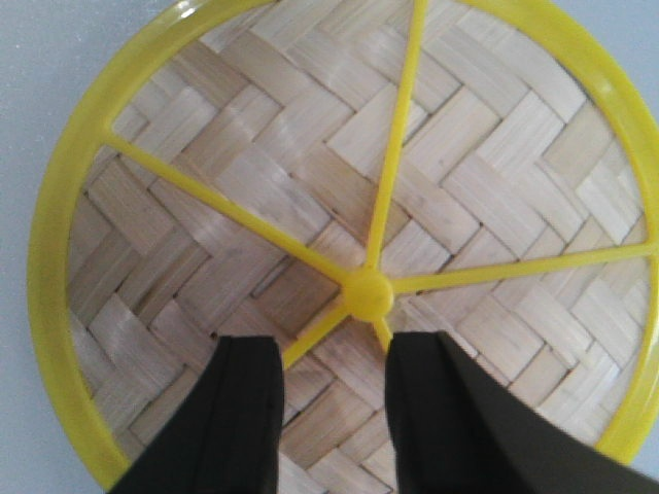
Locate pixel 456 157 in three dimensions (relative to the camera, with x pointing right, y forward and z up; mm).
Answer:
(40, 155, 24)

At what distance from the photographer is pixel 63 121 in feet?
0.612

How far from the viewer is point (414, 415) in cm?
8.9

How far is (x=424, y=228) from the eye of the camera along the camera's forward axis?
5.97 inches

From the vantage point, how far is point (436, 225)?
0.152 metres

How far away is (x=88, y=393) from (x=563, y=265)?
0.157m

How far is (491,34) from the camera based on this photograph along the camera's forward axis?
0.165 meters

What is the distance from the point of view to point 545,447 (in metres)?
0.073

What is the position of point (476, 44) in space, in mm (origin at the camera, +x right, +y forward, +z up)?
(48, 164, 61)

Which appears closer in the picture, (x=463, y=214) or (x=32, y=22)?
(x=463, y=214)

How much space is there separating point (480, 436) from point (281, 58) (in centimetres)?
12.5

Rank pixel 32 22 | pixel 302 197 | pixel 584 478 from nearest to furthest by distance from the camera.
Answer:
pixel 584 478 → pixel 302 197 → pixel 32 22

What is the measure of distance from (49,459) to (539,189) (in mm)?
196

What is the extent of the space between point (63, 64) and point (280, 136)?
93mm

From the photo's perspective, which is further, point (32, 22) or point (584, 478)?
point (32, 22)

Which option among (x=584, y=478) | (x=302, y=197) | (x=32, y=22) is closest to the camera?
(x=584, y=478)

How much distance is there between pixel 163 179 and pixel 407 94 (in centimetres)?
8.0

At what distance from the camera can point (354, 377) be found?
152mm

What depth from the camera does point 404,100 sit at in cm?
15.7

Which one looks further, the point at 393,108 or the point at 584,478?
the point at 393,108

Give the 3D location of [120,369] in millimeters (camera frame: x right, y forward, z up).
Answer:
(-65, 162, -43)

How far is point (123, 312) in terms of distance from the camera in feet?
0.527
